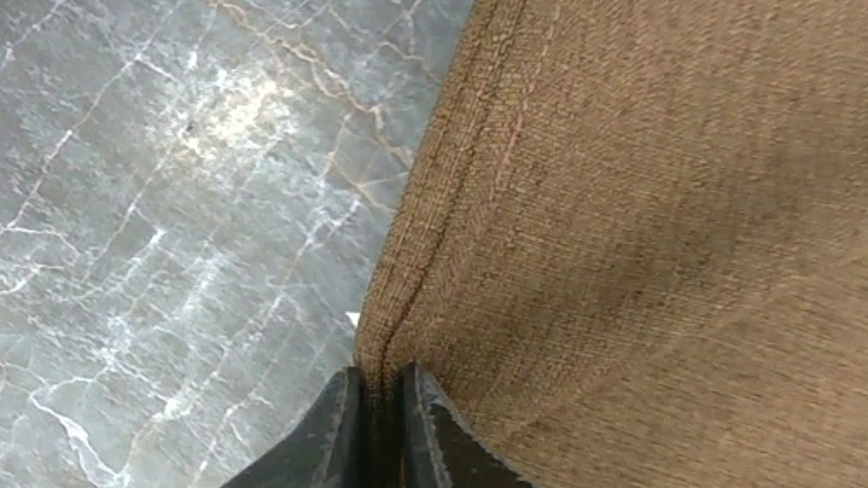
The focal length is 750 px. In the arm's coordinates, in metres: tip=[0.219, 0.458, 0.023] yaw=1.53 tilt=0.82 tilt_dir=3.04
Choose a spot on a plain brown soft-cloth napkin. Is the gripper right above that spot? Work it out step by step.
Plain brown soft-cloth napkin: at (747, 289)
Where the gripper would land: (381, 383)
Offset right in the image ≈ 0.076 m
Offset up in the image ≈ 0.019 m
Image right, in the arm's axes = (cos(yaw), sin(yaw)) = (cos(1.53), sin(1.53)) = (0.041, 0.999)
Image up, in the arm's axes = (-sin(yaw), cos(yaw)) = (-0.999, 0.041)
Move = offset right × image right + offset up × image up = 0.076 × (0.041, 0.999) + 0.019 × (-0.999, 0.041) = (-0.016, 0.077) m
Goal = tip + move = (0.219, 0.458) + (-0.016, 0.077) = (0.203, 0.535) m
Length of the move = √((-0.016)² + 0.077²) = 0.079 m
Lined up (within 0.02 m)? 0.079 ≥ 0.02, so no
